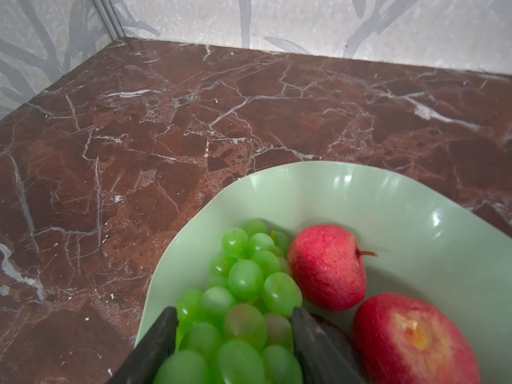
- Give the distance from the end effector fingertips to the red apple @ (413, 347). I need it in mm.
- Roughly 99 millimetres.
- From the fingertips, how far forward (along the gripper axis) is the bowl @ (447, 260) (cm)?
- Roughly 4.5 centimetres.
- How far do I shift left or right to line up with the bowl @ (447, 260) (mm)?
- Right 143 millimetres.
